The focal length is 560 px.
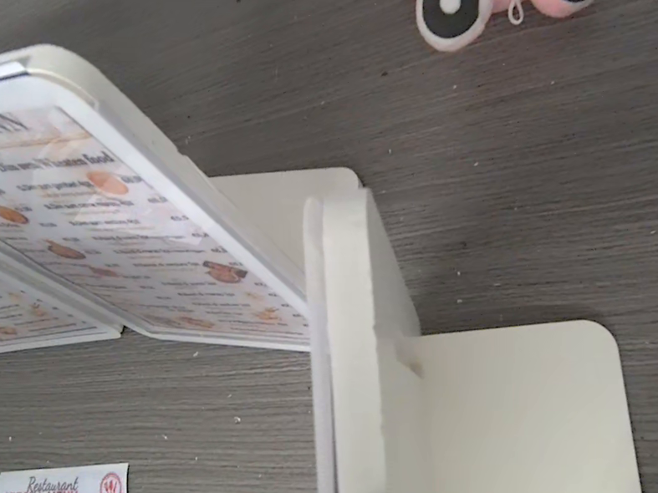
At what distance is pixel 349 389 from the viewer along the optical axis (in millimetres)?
96

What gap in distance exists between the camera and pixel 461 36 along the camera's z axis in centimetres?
27.2

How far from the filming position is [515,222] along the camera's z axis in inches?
11.49

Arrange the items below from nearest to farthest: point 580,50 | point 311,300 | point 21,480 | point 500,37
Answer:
point 311,300 < point 580,50 < point 500,37 < point 21,480

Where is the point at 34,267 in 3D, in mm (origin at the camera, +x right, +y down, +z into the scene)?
(-156, 12, 304)

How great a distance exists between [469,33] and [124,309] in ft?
0.79

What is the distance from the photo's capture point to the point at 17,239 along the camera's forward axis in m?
0.27

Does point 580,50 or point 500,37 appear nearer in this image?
point 580,50

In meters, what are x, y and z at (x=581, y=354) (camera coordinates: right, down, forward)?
(0.121, 0.049, 0.263)

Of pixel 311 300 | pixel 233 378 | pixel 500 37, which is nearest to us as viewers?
pixel 311 300

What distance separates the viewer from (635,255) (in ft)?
0.86

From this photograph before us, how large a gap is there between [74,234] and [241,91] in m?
0.19

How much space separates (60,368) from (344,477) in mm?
406

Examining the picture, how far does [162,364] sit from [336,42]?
0.764 ft

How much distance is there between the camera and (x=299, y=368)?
0.34 metres

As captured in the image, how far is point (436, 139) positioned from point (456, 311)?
93 mm

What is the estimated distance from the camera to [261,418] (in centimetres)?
34.2

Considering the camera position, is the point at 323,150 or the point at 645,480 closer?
the point at 645,480

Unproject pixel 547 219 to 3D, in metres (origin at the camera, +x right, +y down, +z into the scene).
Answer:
(0.112, -0.012, 0.284)

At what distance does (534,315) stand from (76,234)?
218 millimetres

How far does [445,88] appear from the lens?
0.33 meters

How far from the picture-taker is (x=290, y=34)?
1.280ft

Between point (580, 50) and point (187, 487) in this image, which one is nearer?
point (580, 50)
